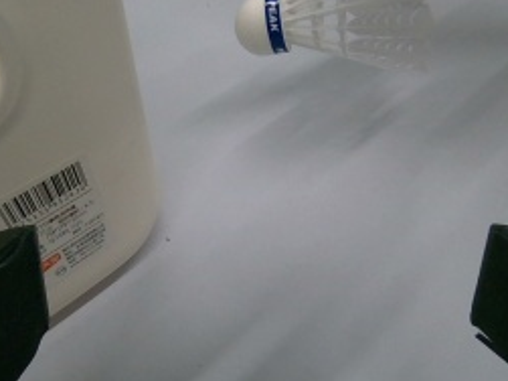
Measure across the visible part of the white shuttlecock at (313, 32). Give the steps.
Real size ≈ 7.6 cm
Edges: (237, 32), (426, 32)
Apparent size = 426 − 237 = 189 px
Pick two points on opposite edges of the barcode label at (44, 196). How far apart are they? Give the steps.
Real size ≈ 2.4 cm
Edges: (4, 219), (84, 175)
Apparent size = √((84 − 4)² + (219 − 175)²) = 91 px
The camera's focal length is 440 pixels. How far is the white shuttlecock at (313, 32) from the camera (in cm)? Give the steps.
Depth = focal length × real size / apparent size = 440 × 7.6 / 189 = 17.7 cm
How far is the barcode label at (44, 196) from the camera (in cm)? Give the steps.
Depth = focal length × real size / apparent size = 440 × 2.4 / 91 = 11.6 cm
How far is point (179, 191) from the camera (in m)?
0.197
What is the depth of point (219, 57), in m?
0.267
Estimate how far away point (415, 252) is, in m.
0.169
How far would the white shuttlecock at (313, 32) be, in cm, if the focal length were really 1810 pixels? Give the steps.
Depth = focal length × real size / apparent size = 1810 × 7.6 / 189 = 72.8 cm
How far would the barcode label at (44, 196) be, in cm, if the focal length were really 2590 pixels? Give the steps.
Depth = focal length × real size / apparent size = 2590 × 2.4 / 91 = 68.3 cm
